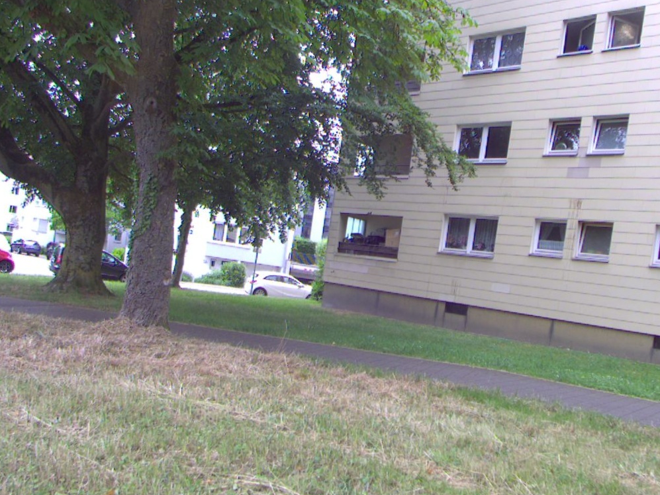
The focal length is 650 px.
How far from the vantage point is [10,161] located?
15620 mm

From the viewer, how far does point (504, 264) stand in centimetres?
1824

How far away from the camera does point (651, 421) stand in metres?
7.48

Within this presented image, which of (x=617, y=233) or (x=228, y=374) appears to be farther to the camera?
(x=617, y=233)

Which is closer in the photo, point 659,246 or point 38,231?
point 659,246

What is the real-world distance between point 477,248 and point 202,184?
27.6 ft

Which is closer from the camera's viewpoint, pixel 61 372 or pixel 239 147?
pixel 61 372

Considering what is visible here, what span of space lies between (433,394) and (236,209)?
40.6 ft

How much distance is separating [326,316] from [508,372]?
890cm

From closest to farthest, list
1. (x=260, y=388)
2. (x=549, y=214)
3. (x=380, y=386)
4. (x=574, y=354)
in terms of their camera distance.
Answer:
(x=260, y=388)
(x=380, y=386)
(x=574, y=354)
(x=549, y=214)

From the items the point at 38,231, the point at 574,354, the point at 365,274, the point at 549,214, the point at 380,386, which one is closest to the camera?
the point at 380,386

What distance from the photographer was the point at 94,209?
1660cm

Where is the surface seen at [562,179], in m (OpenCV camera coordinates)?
(6.21, -1.74, 17.34)

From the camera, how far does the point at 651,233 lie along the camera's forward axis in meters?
15.5

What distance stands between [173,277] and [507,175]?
40.5 ft

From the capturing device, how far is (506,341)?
16.3 metres

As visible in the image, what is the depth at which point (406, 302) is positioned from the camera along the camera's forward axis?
20604mm

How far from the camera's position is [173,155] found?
27.6 feet

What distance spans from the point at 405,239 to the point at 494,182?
11.4 feet

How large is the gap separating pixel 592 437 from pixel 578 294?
1161 centimetres

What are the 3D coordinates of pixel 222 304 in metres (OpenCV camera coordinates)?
(-3.36, 1.72, 20.60)

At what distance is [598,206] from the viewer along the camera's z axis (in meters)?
16.5

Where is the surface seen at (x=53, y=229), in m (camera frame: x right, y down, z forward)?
(-28.12, -1.69, 68.48)
